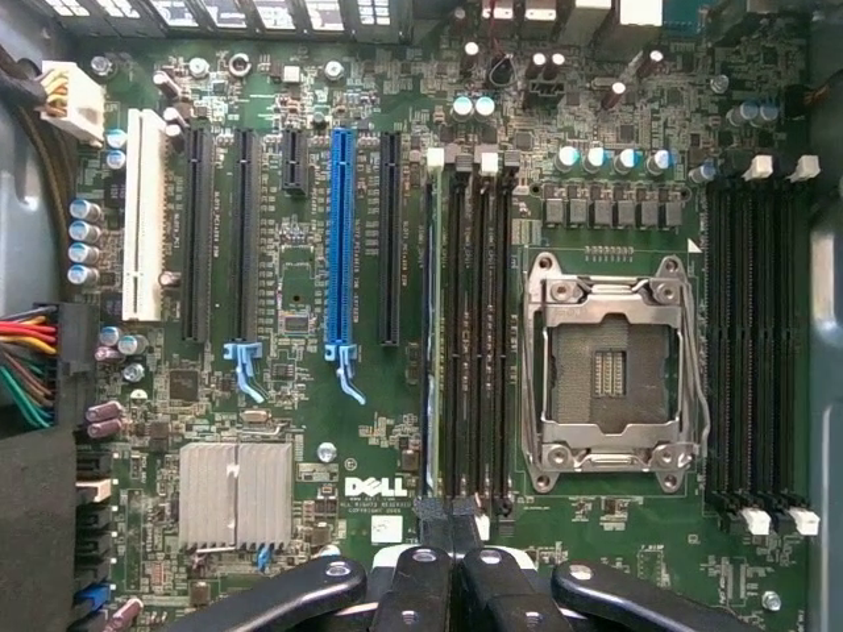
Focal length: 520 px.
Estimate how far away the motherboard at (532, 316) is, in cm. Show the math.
Physical span ≈ 31.0 cm
Edges: (100, 315), (805, 317)
Span in pixels = √((805 - 100)² + (317 - 315)²) = 705 px
Distance = focal length × physical span / span in pixels = 520 × 31.0 / 705 = 22.9 cm
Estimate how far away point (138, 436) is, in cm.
22.1
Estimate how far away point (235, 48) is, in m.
0.23
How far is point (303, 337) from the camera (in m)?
0.22
